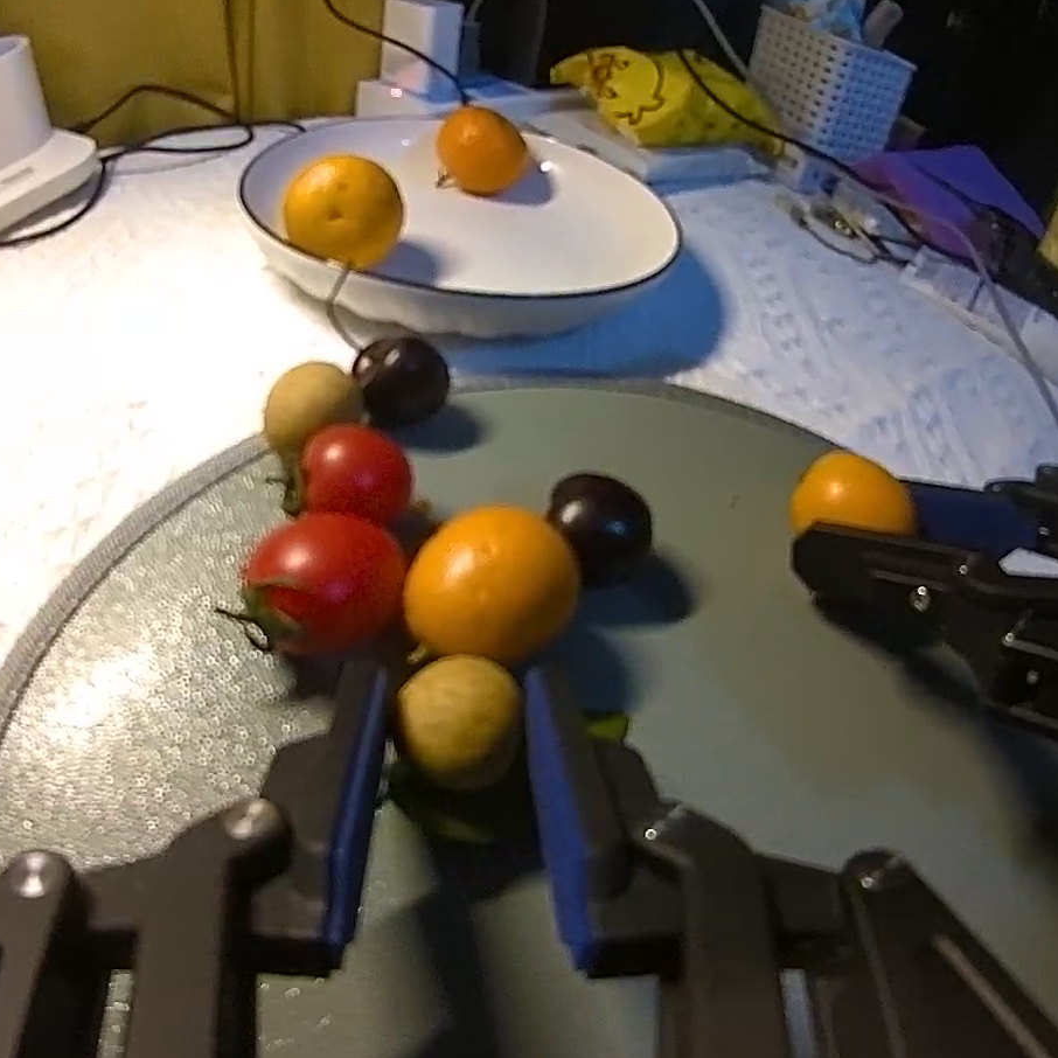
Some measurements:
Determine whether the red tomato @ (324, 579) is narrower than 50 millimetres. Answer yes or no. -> yes
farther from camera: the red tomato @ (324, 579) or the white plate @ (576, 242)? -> the white plate
